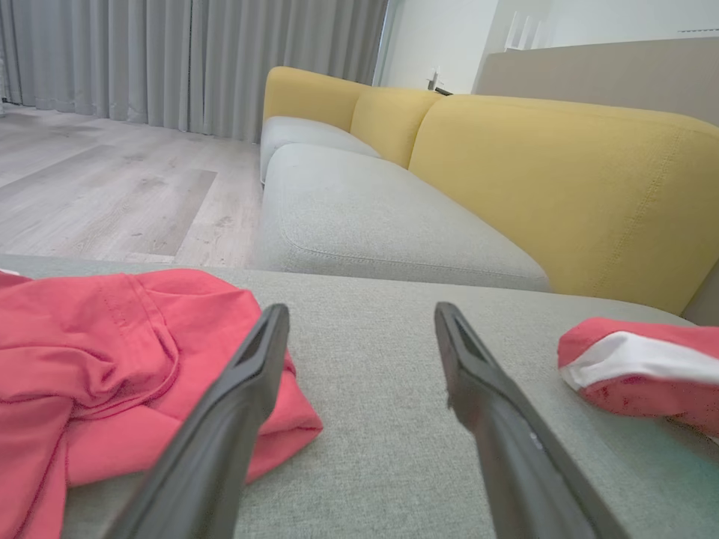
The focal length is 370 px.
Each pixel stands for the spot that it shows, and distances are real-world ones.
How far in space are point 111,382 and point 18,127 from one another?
2925 millimetres

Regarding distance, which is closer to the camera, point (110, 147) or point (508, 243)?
point (508, 243)

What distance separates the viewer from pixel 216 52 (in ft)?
9.804

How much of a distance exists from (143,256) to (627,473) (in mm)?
1215

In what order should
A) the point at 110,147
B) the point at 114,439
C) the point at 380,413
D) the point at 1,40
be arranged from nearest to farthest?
the point at 114,439, the point at 380,413, the point at 110,147, the point at 1,40

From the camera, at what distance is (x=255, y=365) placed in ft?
0.255

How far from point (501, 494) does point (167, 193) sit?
6.045 feet

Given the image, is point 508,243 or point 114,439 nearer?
point 114,439

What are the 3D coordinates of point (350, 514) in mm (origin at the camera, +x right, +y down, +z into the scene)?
(-4, 117, 168)

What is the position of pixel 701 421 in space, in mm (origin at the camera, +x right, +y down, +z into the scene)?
(239, 106, 241)

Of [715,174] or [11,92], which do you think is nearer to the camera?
[715,174]

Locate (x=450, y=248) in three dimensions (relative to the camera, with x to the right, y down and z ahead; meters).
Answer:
(0.168, -0.038, 0.679)

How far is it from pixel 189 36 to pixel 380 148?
211.0 centimetres

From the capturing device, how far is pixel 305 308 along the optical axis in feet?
1.082

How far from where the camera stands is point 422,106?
1601 mm

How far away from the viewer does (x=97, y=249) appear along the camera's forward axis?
1.072m

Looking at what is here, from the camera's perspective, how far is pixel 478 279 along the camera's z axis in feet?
2.178

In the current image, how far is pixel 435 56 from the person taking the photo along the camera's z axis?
7.081ft

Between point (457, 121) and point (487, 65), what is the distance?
63.6cm

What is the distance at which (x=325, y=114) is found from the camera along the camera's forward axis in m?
2.595

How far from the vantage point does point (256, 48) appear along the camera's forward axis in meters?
3.041

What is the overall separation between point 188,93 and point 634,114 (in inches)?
128.57

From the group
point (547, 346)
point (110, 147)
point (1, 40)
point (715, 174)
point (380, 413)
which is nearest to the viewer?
point (380, 413)
